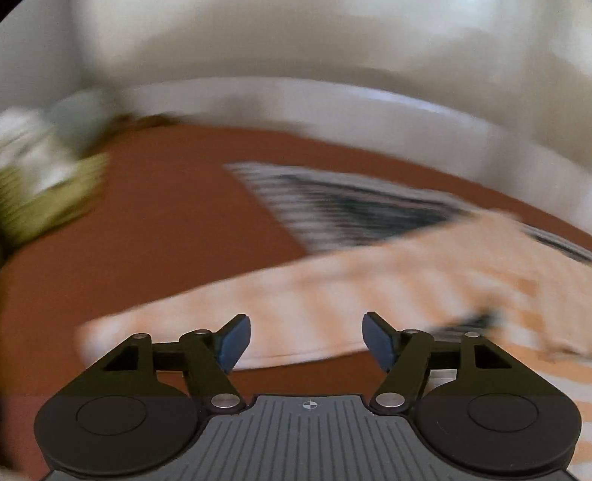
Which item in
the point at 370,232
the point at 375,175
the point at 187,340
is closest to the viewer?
the point at 187,340

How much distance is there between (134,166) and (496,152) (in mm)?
632

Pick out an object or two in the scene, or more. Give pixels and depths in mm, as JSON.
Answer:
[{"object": "garment", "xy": [353, 290], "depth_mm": 257}]

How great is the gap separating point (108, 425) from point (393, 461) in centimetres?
6.1

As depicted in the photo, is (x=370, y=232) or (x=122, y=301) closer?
(x=122, y=301)

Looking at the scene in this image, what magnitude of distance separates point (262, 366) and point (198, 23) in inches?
20.12

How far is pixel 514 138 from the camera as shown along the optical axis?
34.1 centimetres

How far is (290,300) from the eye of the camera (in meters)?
0.249

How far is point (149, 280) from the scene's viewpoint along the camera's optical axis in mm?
265

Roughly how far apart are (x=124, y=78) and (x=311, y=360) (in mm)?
641

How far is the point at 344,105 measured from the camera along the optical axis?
417mm

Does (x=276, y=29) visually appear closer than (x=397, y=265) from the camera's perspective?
No

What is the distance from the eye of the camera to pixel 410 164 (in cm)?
43.6

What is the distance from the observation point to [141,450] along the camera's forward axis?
0.038 meters

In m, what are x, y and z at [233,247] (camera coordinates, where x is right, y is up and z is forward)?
(-0.067, -0.007, 0.297)

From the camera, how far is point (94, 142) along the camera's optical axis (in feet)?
1.758

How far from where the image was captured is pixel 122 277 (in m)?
0.267

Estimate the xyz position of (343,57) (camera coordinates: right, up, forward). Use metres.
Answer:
(0.068, 0.279, 0.356)
